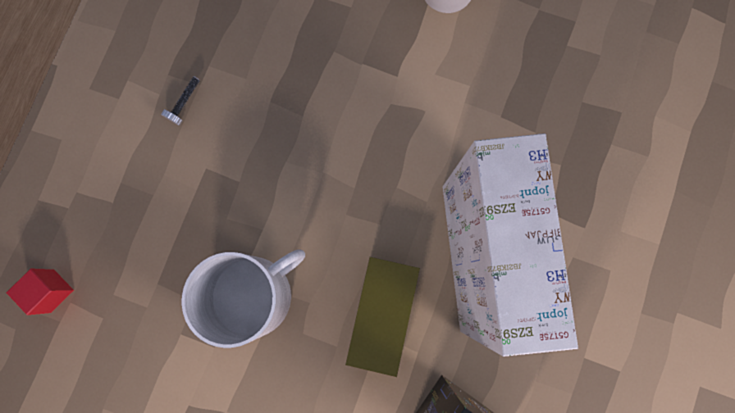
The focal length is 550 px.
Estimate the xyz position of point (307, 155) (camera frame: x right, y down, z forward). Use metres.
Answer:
(-0.071, -0.060, 0.643)

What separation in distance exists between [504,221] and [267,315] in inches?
12.33

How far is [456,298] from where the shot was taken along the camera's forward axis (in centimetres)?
61.5

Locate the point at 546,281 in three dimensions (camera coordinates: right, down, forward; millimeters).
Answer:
(136, 57, 412)

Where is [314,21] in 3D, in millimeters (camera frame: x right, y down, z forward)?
(-65, -226, 666)

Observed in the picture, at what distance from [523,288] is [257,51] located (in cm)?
43.5

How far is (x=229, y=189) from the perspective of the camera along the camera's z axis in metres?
0.639

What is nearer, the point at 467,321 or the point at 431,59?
the point at 467,321

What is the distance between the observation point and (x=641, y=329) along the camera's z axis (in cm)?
61.0

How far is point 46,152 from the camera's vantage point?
2.127 feet

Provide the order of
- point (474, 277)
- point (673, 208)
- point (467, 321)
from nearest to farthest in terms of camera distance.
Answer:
1. point (474, 277)
2. point (467, 321)
3. point (673, 208)

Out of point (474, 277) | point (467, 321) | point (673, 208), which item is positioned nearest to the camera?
point (474, 277)

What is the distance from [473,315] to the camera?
514mm

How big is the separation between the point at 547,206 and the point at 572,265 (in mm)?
231

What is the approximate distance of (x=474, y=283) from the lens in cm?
49.3

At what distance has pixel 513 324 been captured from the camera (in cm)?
40.8

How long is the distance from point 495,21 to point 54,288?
58.9 cm

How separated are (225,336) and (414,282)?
0.678 feet

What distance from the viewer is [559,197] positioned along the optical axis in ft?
2.072

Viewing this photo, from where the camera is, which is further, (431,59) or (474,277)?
(431,59)

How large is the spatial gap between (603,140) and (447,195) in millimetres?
203

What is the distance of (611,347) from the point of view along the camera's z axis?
1.992ft
